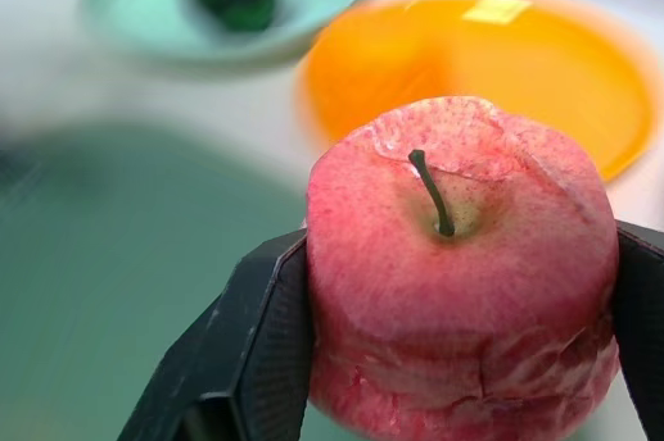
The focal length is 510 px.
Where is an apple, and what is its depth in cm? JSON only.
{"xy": [464, 246], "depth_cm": 8.1}
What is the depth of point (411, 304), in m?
0.07
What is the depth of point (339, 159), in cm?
9.9
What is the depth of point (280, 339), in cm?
7.2
